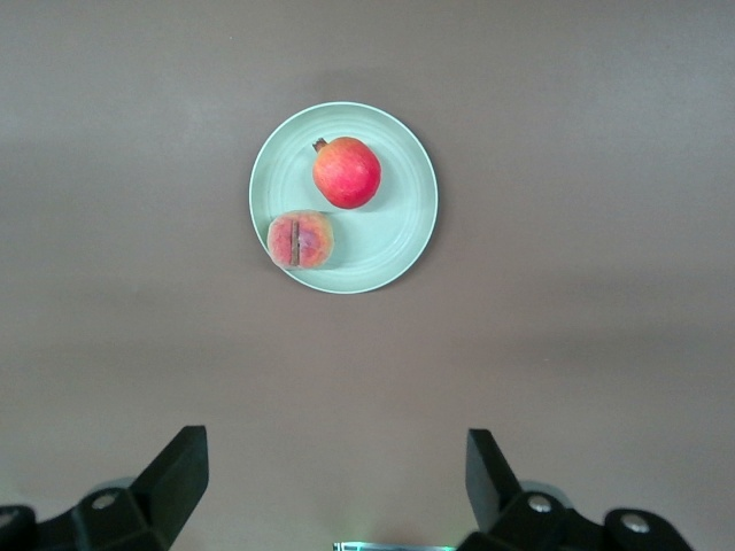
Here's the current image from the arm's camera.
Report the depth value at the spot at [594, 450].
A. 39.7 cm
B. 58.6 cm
B
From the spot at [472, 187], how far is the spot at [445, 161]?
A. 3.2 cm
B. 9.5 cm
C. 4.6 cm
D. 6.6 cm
C
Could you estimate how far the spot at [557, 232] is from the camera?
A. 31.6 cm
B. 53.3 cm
B
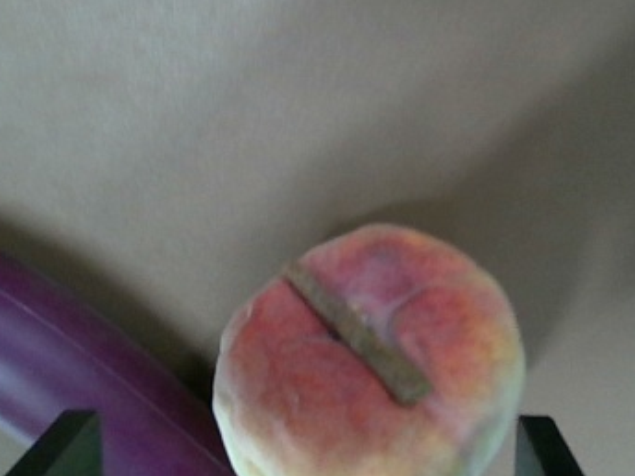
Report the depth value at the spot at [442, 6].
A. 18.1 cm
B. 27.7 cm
A
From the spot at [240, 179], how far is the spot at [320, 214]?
2.5 cm
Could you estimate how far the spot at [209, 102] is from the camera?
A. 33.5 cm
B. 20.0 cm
B
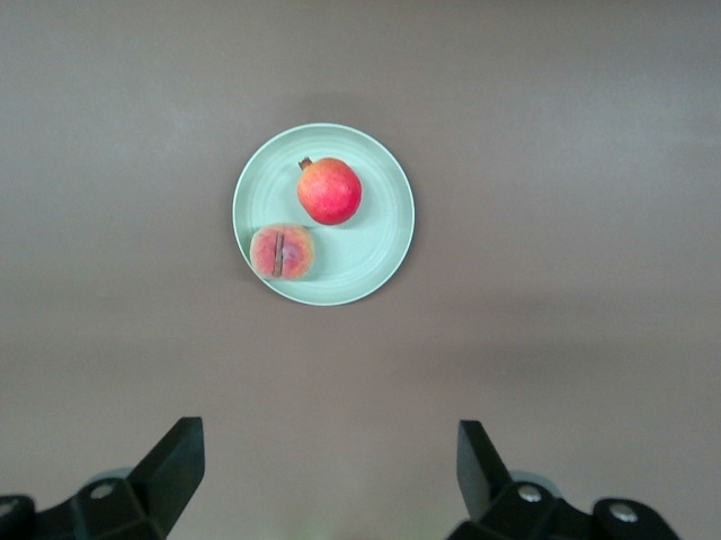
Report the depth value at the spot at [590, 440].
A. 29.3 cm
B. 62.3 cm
B
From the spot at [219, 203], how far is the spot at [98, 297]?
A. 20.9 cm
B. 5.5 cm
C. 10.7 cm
A
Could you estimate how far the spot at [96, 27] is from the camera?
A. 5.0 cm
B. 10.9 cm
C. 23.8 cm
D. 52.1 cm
D
